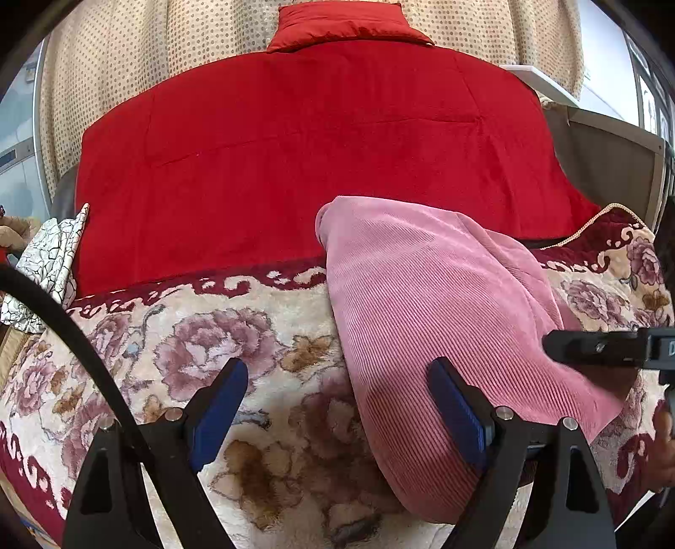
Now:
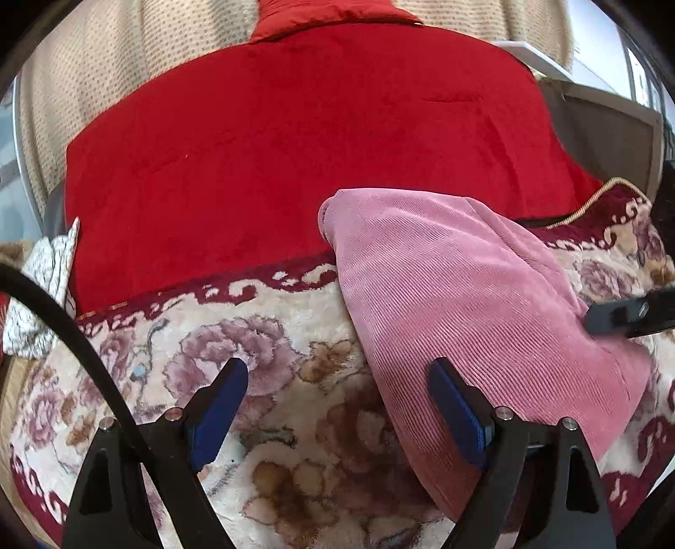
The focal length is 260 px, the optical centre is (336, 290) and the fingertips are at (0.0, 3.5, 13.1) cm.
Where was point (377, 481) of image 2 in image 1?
[341, 468]
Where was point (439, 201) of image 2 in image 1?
[430, 213]
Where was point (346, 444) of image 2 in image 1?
[316, 431]
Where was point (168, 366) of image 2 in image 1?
[159, 346]
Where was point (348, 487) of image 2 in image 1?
[313, 471]
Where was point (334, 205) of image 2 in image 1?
[331, 209]
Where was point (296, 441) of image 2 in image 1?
[270, 424]
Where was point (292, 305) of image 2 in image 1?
[282, 301]
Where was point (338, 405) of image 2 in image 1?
[313, 394]
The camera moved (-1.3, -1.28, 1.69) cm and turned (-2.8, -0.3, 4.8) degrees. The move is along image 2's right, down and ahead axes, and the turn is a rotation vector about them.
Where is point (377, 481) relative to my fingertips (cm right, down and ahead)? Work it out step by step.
In image 1: (341, 468)
Lens distortion: too large to triangulate
Depth: about 13.7 cm
Right of the camera: about 2.7 cm
Down from the camera: about 12.7 cm
From the fingertips = (right, down, depth) - fingertips = (2.7, 12.7, 13.7) - (0.0, 3.5, 13.1) = (2.7, 9.2, 0.6) cm
Would closing now pinch that exact spot? no
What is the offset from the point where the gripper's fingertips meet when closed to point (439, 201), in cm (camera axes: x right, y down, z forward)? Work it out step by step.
In image 1: (430, 213)
Lens distortion: too large to triangulate
Depth: about 22.2 cm
Right of the camera: about 9.8 cm
Down from the camera: about -8.5 cm
From the fingertips = (right, down, depth) - fingertips = (9.8, -8.5, 22.2) - (0.0, 3.5, 13.1) = (9.8, -12.0, 9.1) cm
Would closing now pinch that exact spot? no
